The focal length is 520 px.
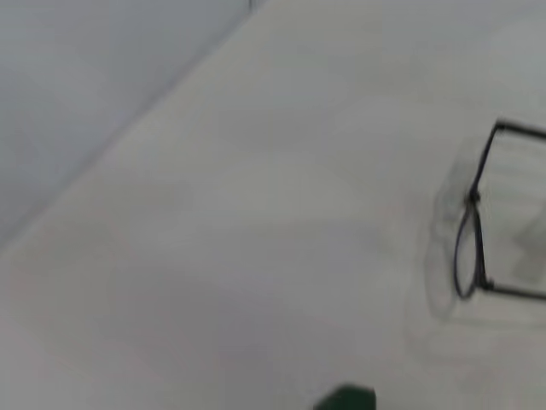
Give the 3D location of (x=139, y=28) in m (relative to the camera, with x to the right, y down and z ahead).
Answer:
(-0.102, -0.143, 0.419)

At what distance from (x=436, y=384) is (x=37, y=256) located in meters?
0.297

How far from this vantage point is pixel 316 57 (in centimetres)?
51.6

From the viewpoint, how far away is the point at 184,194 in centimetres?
42.1

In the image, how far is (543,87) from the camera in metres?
0.475

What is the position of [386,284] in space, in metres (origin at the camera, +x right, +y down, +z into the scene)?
(0.084, 0.055, 0.370)

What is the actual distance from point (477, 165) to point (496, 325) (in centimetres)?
13.8

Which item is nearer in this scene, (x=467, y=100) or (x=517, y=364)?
(x=517, y=364)

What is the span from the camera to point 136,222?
16.11 inches

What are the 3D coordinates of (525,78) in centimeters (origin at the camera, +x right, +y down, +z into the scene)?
(23.8, -11.9, 48.4)

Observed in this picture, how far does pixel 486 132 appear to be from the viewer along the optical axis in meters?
0.449

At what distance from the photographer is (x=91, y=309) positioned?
368 millimetres

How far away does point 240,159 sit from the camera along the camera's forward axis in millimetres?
444

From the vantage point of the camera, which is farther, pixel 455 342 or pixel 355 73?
pixel 355 73

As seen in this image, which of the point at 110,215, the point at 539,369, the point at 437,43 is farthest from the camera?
the point at 437,43

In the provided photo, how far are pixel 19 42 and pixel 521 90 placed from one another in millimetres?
413

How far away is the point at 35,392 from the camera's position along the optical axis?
0.336 metres

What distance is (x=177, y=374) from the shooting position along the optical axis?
339mm

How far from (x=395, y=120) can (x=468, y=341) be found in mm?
202

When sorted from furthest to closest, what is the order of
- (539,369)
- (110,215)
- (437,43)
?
(437,43) → (110,215) → (539,369)

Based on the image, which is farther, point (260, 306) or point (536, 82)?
point (536, 82)

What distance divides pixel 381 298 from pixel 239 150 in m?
0.176

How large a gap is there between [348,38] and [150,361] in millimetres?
368
